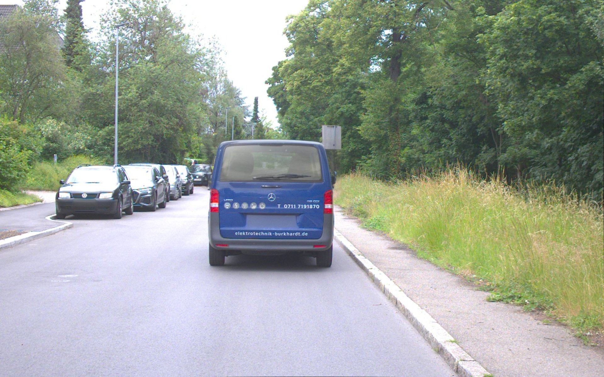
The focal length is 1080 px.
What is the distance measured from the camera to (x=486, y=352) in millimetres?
8502

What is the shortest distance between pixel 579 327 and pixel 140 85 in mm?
62520

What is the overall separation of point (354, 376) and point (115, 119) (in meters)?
66.0

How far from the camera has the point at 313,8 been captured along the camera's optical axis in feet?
257

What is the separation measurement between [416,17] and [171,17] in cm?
3093

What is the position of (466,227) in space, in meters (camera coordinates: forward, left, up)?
(19.09, -2.96, -0.76)

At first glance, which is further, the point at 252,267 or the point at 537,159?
the point at 537,159

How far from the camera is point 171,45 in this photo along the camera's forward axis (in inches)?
2819

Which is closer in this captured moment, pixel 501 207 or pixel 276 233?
pixel 276 233

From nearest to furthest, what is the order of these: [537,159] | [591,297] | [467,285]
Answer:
[591,297] < [467,285] < [537,159]

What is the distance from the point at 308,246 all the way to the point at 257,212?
85 centimetres

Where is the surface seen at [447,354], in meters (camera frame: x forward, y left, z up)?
(8.64, -1.18, -1.35)

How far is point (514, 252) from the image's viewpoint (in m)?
13.3

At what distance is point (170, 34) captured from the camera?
7505cm

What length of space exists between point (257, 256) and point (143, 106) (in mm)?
61335

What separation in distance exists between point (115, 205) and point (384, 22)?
2075cm

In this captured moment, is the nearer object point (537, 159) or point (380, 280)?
point (380, 280)

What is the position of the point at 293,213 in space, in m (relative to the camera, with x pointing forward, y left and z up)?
(15.01, 0.09, -0.39)

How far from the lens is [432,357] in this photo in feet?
28.5

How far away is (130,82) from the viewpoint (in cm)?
7008

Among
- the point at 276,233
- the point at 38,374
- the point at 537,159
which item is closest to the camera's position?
the point at 38,374

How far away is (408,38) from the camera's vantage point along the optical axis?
1886 inches

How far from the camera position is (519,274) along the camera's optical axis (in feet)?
41.6
